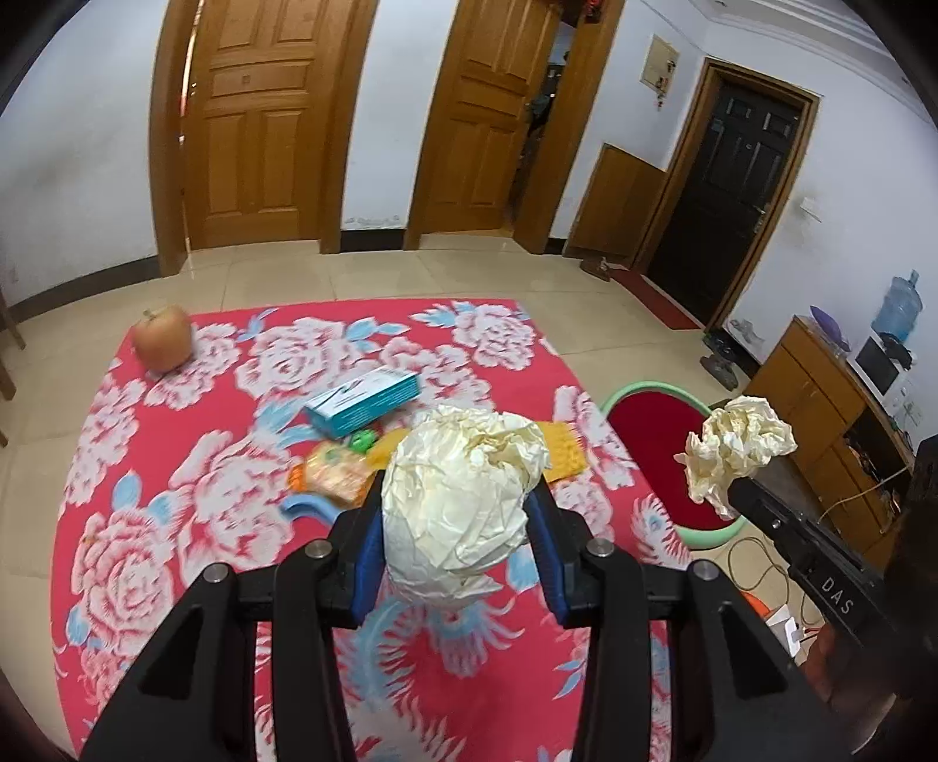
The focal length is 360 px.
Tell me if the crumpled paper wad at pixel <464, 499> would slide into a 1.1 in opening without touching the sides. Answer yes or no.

No.

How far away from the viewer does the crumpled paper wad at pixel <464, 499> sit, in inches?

About 3.6 in.

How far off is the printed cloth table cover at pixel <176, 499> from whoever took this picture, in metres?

About 0.201 m.

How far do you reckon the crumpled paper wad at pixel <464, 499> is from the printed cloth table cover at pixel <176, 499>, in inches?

About 9.9 in.

